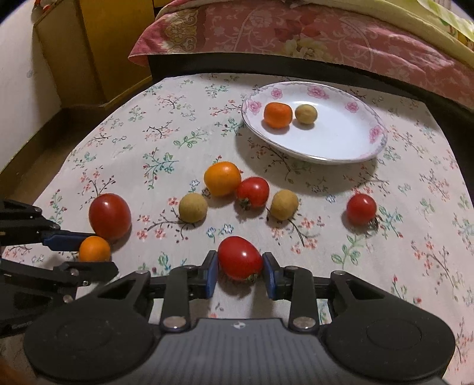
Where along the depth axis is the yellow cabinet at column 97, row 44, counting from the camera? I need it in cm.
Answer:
roughly 49.2 cm
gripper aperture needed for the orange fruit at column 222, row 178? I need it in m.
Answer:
roughly 0.034 m
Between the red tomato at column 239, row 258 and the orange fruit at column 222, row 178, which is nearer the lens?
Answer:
the red tomato
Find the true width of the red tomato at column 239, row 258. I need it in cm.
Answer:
roughly 3.1 cm
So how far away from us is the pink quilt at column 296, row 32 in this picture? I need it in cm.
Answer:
roughly 28.6 cm
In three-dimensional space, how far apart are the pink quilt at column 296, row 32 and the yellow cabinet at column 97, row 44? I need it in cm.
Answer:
roughly 67.6 cm
